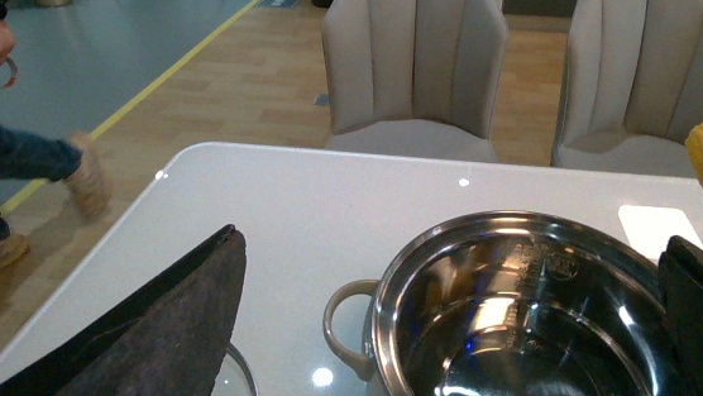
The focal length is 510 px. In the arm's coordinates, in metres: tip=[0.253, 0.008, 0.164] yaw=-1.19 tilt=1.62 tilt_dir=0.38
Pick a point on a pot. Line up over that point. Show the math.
Pot: pixel (419, 262)
Going straight down, the gripper lands: below the image
Offset right in the image ≈ 0.012 m
Offset up in the image ≈ 0.240 m
Image right, in the arm's axes = (cos(yaw), sin(yaw)) = (cos(-1.19), sin(-1.19)) = (0.372, -0.928)
Image up, in the arm's axes = (-sin(yaw), cos(yaw)) = (0.928, 0.372)
Move = offset right * image right + offset up * image up = 0.012 * (0.372, -0.928) + 0.240 * (0.928, 0.372) = (0.227, 0.078) m
Goal = tip + move = (0.253, 0.008) + (0.227, 0.078) = (0.480, 0.086) m
Length of the move = sqrt(0.227^2 + 0.078^2) = 0.240 m
Lined up to begin with (within 0.02 m)? 0.240 >= 0.02, so no
